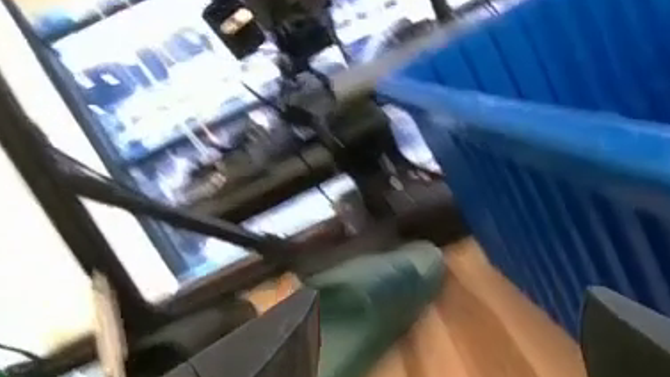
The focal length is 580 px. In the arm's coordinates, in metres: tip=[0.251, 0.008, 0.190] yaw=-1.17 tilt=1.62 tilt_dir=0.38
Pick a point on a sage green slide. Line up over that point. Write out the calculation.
Sage green slide: at (381, 288)
Where the gripper would land: below the image
Error right in the image ~ -0.089 m
Error up in the image ~ 0.362 m
Image right, in the arm's axes = (cos(yaw), sin(yaw)) = (cos(-1.17), sin(-1.17)) = (0.390, -0.921)
Image up, in the arm's axes = (-sin(yaw), cos(yaw)) = (0.921, 0.390)
Move = error right * image right + error up * image up = -0.089 * (0.390, -0.921) + 0.362 * (0.921, 0.390) = (0.299, 0.223) m
Goal = tip + move = (0.251, 0.008) + (0.299, 0.223) = (0.550, 0.231) m
Distance to move = sqrt(0.299**2 + 0.223**2) = 0.373 m
Lined up to begin with (within 0.02 m)? 0.373 >= 0.02, so no
